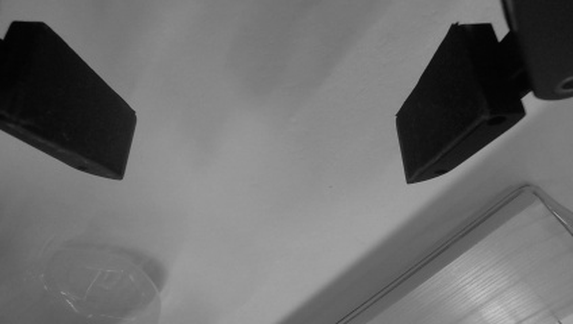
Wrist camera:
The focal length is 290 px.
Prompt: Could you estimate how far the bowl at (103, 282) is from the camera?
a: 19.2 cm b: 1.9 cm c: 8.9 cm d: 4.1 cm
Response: a

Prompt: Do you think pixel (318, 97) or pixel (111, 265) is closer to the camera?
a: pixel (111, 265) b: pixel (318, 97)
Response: b

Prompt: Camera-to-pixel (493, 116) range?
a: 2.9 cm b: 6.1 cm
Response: b

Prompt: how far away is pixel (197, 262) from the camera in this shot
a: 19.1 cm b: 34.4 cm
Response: a

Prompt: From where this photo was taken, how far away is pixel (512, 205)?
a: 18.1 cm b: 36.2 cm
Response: a

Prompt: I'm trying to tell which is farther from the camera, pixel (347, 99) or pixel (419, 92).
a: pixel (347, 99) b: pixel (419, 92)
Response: a

